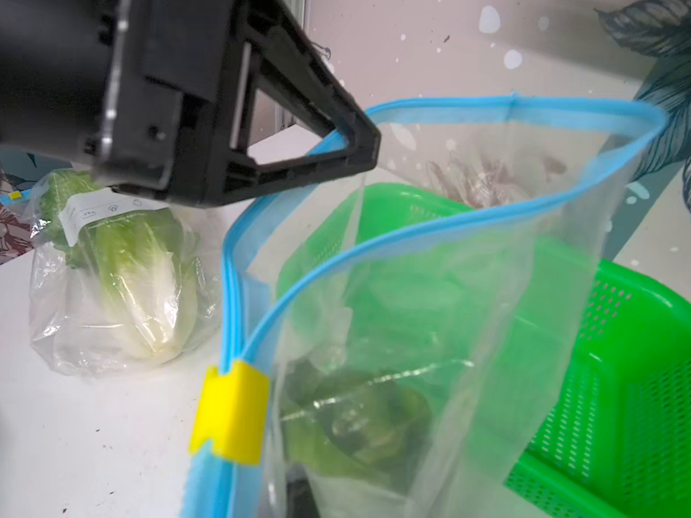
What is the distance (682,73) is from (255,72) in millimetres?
593

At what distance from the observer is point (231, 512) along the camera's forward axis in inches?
2.65

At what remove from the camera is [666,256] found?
1.973 ft

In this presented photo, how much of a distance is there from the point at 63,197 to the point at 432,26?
1.920 feet

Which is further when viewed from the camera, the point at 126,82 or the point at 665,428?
the point at 665,428

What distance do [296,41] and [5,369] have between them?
460mm

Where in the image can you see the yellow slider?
(232, 416)

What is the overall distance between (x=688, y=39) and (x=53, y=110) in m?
0.64

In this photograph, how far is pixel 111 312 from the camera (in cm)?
35.4

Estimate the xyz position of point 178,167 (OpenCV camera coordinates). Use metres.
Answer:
(-0.045, -0.023, 0.098)

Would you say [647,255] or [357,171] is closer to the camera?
[357,171]

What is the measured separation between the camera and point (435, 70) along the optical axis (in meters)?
0.66

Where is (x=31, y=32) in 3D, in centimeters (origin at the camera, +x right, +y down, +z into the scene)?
(-6.9, -4.7, 7.4)

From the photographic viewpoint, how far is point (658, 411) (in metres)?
0.40

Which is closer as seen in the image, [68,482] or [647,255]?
[68,482]

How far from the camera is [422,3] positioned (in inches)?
24.76

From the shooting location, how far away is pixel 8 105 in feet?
0.25

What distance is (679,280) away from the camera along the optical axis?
23.73 inches
